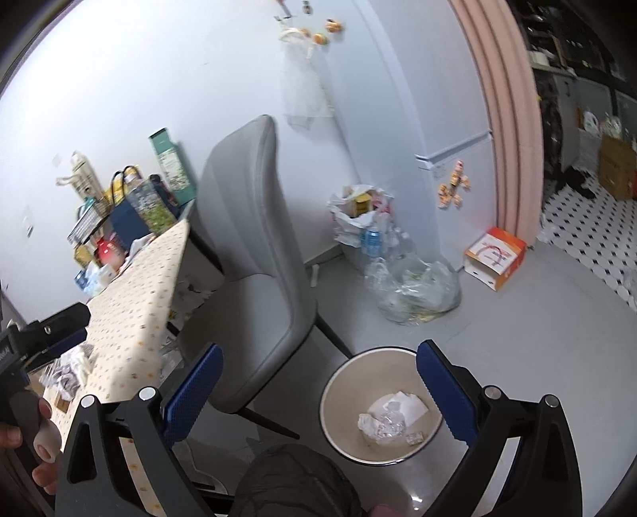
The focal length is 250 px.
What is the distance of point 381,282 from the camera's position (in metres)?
0.90

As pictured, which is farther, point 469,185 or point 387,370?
point 469,185

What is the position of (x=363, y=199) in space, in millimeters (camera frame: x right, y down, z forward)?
(207, -335, 1074)

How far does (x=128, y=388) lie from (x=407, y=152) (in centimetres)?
92.3

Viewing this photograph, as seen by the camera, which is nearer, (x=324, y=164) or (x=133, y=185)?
(x=133, y=185)

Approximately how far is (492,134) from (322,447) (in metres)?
1.38

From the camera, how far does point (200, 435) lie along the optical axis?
2.867ft

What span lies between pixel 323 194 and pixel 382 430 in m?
1.06

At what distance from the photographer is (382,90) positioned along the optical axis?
1.973ft

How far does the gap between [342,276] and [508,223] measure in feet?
3.00

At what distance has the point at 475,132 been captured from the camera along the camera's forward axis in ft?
2.19

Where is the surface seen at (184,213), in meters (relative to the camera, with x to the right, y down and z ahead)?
(-0.467, -0.205, 0.744)

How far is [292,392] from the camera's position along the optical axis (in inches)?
36.00

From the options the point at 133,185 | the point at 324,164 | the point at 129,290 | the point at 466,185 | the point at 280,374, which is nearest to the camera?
the point at 129,290

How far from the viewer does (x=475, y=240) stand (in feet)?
3.09

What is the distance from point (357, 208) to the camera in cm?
109.3

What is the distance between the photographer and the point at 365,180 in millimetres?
1127
